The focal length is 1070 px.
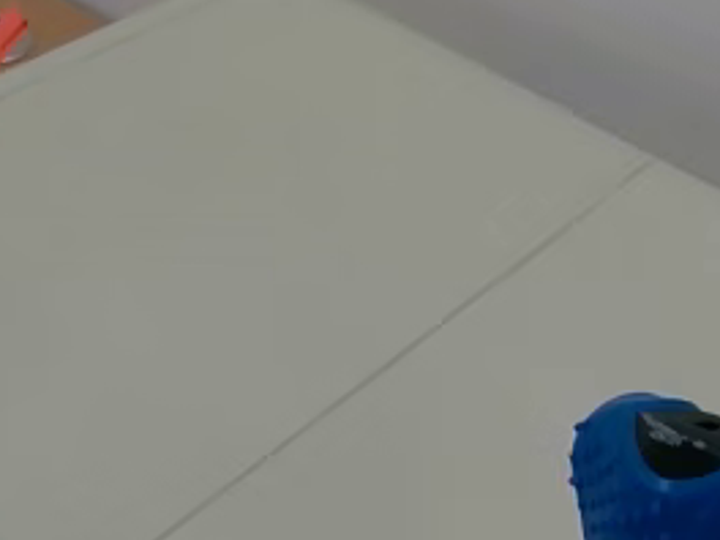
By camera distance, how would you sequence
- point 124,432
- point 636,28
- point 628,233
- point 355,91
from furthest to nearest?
point 636,28
point 355,91
point 628,233
point 124,432

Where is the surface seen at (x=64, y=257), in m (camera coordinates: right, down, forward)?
(-0.128, -0.006, 0.457)

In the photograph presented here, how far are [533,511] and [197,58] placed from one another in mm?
315

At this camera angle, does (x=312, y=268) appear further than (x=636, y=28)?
No

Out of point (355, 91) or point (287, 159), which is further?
point (355, 91)

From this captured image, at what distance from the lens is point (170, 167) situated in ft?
1.676

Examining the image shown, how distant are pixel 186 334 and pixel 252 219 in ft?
0.255

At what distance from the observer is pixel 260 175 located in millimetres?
514

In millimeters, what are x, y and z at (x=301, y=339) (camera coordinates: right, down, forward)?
(-24, 29, 437)

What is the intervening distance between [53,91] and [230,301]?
0.174 metres

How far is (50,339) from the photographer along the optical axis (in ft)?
1.384

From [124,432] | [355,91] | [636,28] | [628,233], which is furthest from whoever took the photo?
[636,28]

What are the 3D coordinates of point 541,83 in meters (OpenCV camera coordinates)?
(0.119, -0.123, 0.752)

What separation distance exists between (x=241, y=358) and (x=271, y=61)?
0.217 metres

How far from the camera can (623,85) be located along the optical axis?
714 millimetres

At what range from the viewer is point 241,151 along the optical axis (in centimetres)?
52.6

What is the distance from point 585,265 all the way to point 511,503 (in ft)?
0.460

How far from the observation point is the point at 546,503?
1.279 ft

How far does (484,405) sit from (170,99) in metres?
0.239

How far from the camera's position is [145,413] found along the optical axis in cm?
39.9

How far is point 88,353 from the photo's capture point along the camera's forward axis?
419mm

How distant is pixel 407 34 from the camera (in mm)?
619

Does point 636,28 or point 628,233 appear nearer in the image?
point 628,233
